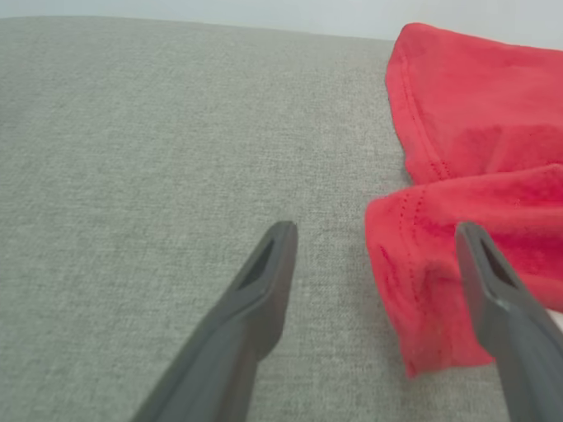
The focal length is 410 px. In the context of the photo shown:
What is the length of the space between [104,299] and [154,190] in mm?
55

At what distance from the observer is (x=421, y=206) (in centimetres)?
12.8

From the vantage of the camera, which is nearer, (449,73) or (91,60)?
(449,73)

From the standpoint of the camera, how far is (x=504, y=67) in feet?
0.744

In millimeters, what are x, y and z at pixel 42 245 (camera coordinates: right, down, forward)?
(-94, 13, 181)

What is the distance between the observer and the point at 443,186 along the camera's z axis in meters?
0.131

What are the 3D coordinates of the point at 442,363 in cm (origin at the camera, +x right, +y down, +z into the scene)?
(5.0, 4.9, 12.2)

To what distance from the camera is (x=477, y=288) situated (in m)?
0.079

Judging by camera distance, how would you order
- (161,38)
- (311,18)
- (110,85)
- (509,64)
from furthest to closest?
(311,18), (161,38), (110,85), (509,64)

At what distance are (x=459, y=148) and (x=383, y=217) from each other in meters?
0.073

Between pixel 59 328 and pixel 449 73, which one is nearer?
pixel 59 328

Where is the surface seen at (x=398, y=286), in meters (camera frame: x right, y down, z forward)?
(0.034, 0.022, 0.115)

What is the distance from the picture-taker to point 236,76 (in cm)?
27.2

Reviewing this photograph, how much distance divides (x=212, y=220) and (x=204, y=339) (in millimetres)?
109

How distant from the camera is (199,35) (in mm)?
335

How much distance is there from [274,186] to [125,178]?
0.228 ft

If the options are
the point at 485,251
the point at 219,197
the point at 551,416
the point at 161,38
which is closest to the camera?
the point at 551,416

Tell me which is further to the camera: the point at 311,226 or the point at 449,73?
the point at 449,73

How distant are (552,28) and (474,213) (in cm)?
51.5

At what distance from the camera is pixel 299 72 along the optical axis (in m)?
0.275

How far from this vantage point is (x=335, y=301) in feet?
0.498

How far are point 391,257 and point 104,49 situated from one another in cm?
28.5

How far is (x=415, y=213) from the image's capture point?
0.128m
